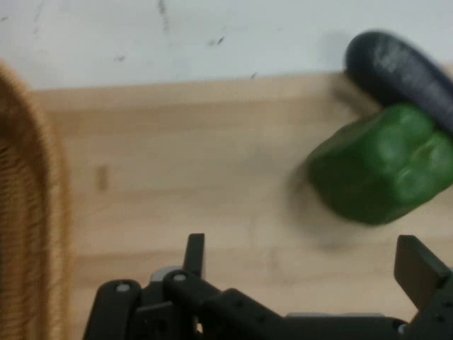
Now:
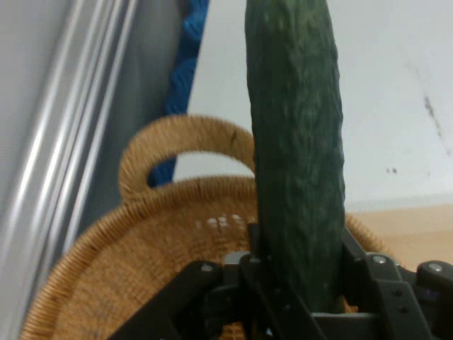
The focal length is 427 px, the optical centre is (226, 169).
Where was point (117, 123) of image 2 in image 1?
out of view
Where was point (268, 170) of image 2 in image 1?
moved
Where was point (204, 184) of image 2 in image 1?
out of view
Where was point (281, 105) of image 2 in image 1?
out of view
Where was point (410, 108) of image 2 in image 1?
[146, 3]
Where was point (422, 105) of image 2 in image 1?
[156, 4]
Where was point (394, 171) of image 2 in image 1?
[121, 58]
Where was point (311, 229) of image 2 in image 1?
out of view
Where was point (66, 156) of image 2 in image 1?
out of view
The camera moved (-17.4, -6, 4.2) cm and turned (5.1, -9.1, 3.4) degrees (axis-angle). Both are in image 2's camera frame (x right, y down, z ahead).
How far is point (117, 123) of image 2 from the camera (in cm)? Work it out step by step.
Same point in image 1: out of view, so can't triangulate
Estimated depth ≈ 56.8 cm
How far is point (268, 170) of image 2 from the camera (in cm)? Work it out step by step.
Same point in image 1: it moved, so can't triangulate
Estimated depth ≈ 13.9 cm
